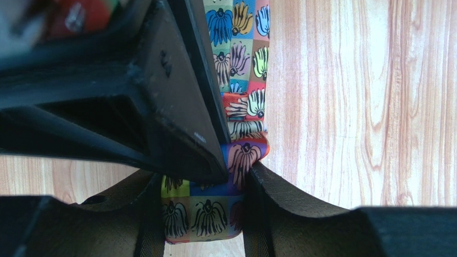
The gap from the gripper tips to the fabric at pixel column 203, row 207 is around 45mm.
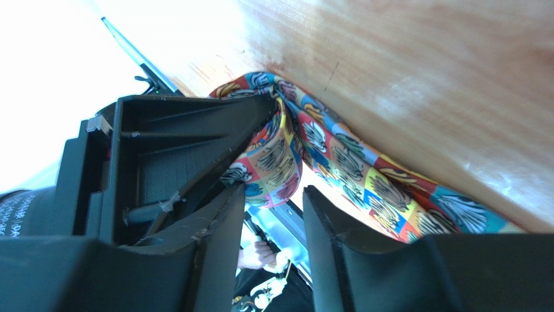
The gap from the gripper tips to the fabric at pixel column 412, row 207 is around 68mm.
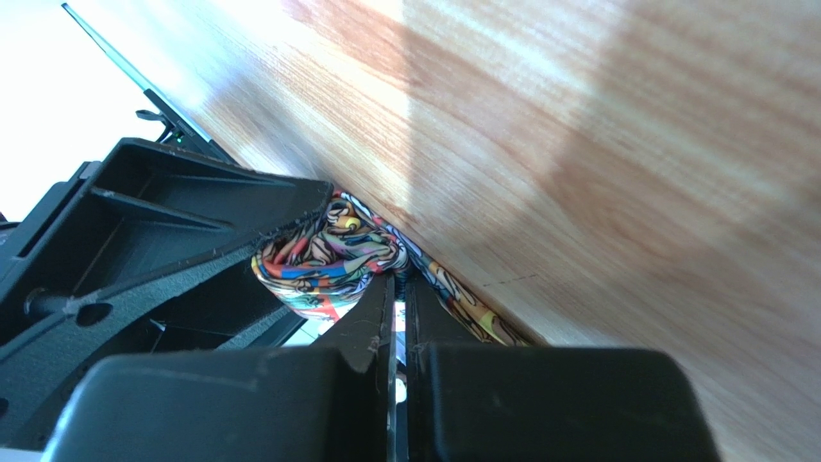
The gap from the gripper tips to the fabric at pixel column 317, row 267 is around 31mm.
